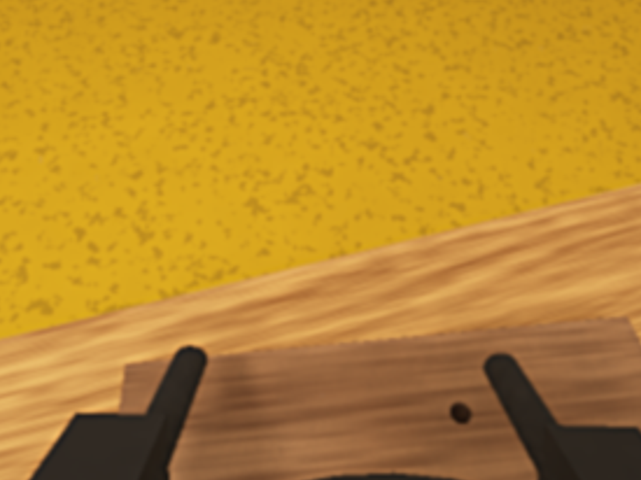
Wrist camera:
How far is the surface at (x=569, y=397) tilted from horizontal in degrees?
0
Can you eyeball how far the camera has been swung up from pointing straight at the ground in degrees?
37
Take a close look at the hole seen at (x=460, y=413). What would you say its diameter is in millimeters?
7
